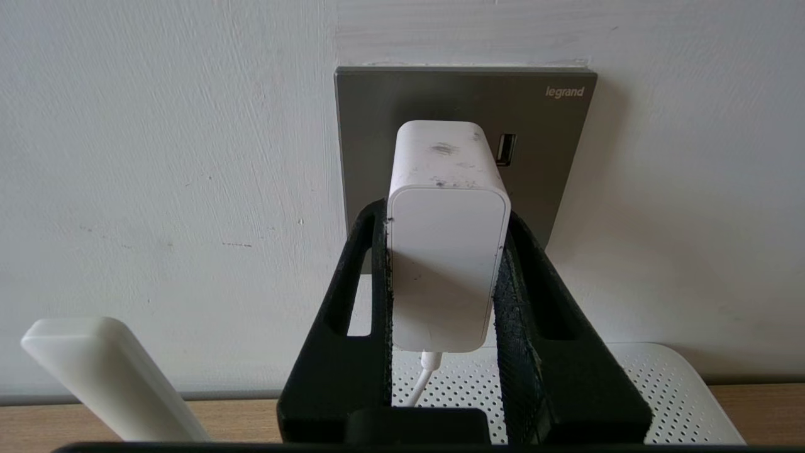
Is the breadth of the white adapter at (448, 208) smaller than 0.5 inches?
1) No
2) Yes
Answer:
1)
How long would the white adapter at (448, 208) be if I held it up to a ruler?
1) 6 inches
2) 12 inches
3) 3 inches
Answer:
3)
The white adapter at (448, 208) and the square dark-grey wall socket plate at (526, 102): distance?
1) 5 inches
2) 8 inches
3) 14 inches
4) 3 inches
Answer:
4)
